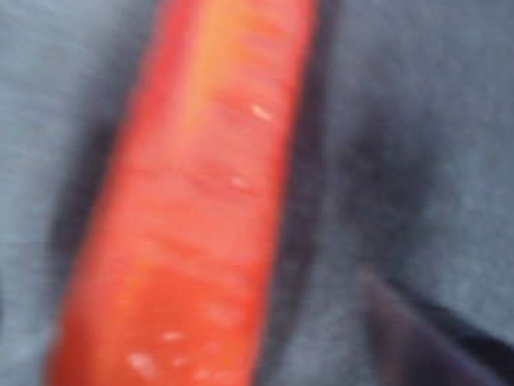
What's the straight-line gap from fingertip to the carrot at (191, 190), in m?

~0.026 meters.

